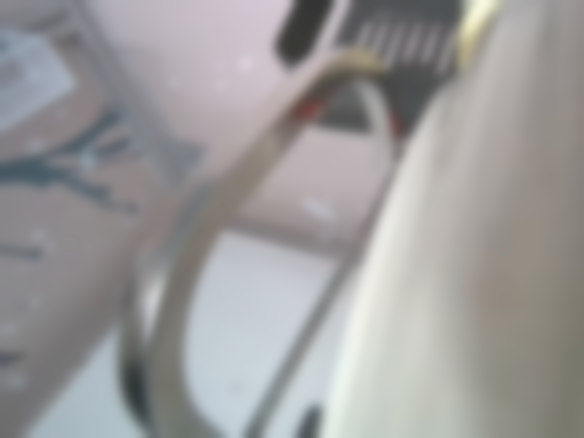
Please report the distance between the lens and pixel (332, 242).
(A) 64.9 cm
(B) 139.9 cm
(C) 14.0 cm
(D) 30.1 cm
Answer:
A
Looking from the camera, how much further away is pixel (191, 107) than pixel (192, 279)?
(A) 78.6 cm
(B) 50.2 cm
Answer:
B
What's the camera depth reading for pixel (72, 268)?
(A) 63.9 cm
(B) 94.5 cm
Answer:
A
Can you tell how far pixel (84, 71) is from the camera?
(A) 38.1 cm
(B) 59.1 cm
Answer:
B
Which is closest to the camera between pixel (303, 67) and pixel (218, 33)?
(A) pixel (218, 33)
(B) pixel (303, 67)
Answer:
B
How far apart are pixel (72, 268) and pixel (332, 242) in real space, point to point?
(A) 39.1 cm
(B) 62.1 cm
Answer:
A
